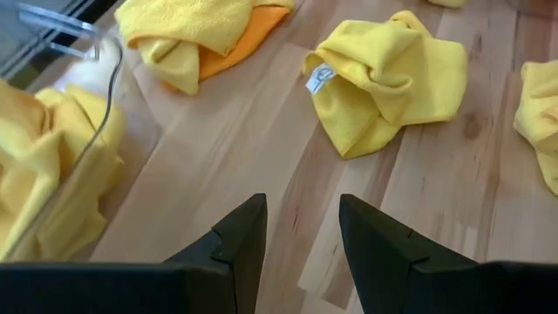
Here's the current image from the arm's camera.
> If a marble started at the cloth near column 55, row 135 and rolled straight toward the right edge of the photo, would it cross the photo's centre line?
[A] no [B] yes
[B] yes
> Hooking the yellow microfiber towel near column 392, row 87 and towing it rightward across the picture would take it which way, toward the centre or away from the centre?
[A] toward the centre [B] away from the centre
[B] away from the centre
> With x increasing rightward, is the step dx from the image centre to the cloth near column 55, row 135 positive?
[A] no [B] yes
[A] no
